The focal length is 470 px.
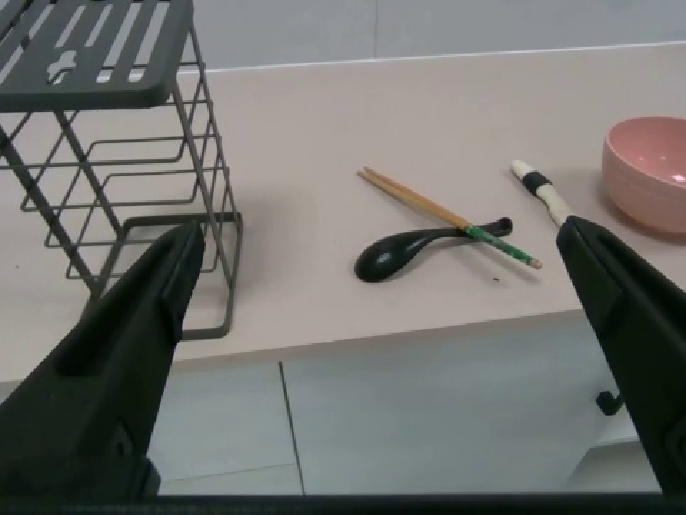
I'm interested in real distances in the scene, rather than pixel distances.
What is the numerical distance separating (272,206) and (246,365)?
0.630 ft

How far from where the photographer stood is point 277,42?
0.783 meters

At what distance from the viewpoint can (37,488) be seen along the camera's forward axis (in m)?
0.061

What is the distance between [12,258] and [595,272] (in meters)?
0.500

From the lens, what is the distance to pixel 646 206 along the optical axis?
426 mm

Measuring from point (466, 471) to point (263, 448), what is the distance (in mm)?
288

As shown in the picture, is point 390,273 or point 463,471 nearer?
point 390,273

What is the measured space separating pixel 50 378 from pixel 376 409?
417mm

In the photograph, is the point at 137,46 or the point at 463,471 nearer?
the point at 137,46

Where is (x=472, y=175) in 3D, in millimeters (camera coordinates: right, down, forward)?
(148, -94, 540)

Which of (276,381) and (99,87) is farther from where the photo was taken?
(276,381)

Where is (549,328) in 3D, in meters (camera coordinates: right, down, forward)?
(0.170, 0.059, 0.385)

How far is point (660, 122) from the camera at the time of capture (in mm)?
495

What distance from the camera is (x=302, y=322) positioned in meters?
0.378

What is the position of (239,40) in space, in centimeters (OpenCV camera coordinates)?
(-17.0, -35.3, 77.2)

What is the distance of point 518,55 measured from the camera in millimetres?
847

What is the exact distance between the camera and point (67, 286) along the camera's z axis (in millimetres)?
416

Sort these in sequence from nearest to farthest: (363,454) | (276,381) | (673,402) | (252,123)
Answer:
(673,402) → (276,381) → (363,454) → (252,123)

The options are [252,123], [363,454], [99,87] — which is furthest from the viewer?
[252,123]

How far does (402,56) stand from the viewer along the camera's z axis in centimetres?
83.0

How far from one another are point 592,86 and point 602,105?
71mm

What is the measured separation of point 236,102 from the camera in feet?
2.304

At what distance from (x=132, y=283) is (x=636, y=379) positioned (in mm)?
106
